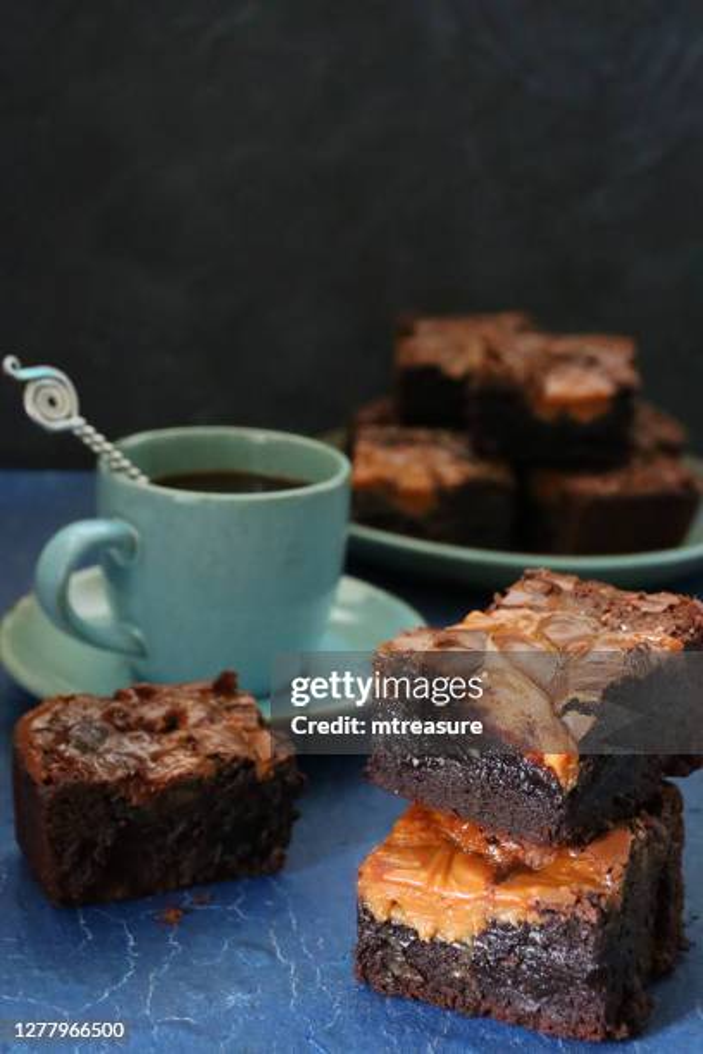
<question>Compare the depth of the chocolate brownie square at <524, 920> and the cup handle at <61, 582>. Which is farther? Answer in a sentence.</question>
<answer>It would be the cup handle.</answer>
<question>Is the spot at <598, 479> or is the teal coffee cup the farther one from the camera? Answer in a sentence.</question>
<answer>My answer is the spot at <598, 479>.</answer>
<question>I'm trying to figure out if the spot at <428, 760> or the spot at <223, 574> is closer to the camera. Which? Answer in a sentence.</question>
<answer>The spot at <428, 760> is in front.</answer>
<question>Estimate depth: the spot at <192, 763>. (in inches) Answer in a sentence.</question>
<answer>The depth is 26.0 inches.</answer>
